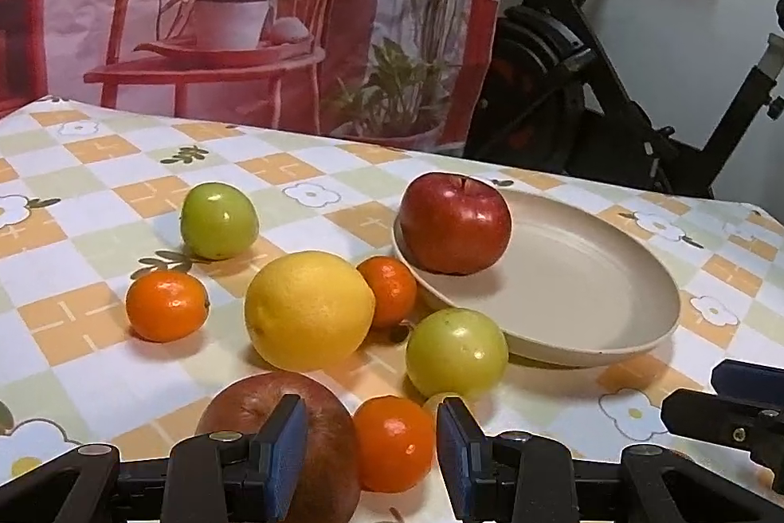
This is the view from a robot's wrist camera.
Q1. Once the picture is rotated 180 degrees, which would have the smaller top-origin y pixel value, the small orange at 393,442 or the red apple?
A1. the small orange

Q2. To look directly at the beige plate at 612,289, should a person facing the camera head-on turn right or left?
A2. left

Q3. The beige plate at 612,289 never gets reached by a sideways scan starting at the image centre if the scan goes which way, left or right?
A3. left

